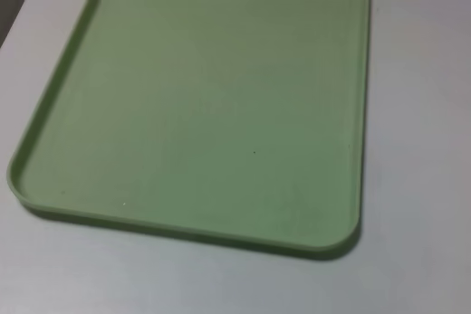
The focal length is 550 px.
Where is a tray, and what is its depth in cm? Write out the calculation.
Location: (203, 119)
Endpoints: (35, 113), (362, 128)
Size in pixels = √((362 - 35)² + (128 - 113)²) = 327 px
Physical size ≈ 25.8 cm
Depth = focal length · physical size / size in pixels = 550 · 25.8 / 327 = 43.4 cm
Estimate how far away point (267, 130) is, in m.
0.443
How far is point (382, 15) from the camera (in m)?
0.532
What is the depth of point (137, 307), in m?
0.359
